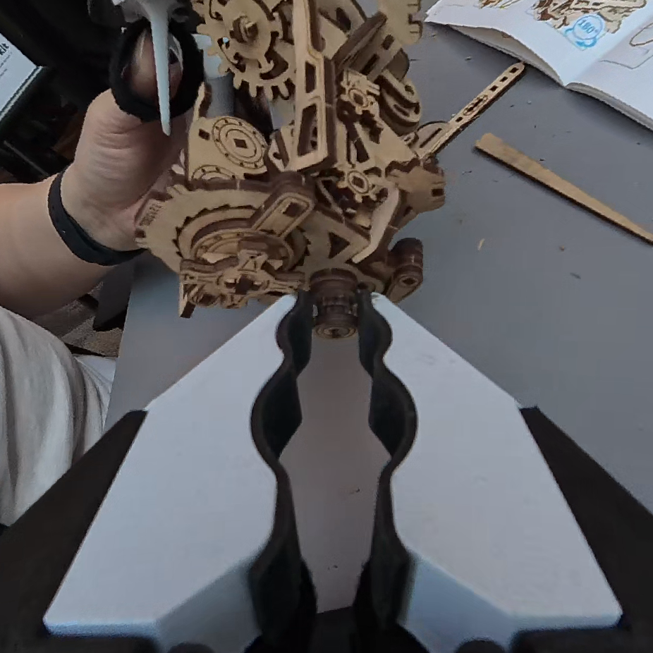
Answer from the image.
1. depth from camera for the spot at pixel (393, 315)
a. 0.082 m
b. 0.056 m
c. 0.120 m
c
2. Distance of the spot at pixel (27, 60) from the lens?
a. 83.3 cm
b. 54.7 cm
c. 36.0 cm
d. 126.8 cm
a
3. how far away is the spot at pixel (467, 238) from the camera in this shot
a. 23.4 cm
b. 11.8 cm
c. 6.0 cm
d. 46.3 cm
a
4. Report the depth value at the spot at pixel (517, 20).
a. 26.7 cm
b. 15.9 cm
a
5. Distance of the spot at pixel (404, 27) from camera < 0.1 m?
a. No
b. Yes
a
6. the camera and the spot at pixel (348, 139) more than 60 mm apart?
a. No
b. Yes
b
